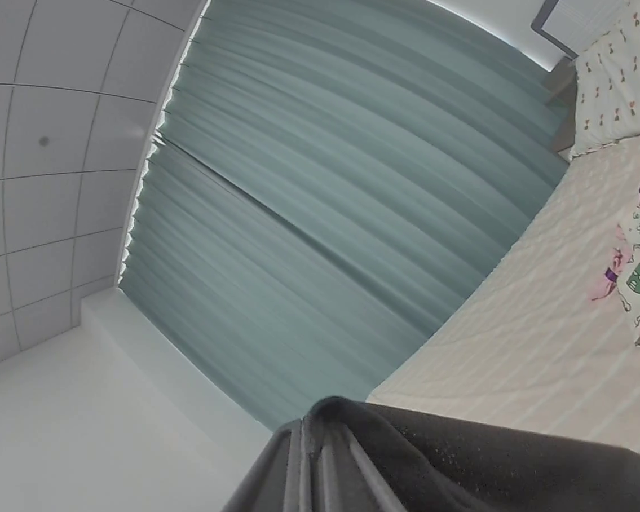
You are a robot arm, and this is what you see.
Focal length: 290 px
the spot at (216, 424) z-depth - 2.3 meters
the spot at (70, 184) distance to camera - 1.7 meters
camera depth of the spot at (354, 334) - 1.9 meters
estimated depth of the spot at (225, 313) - 2.3 meters
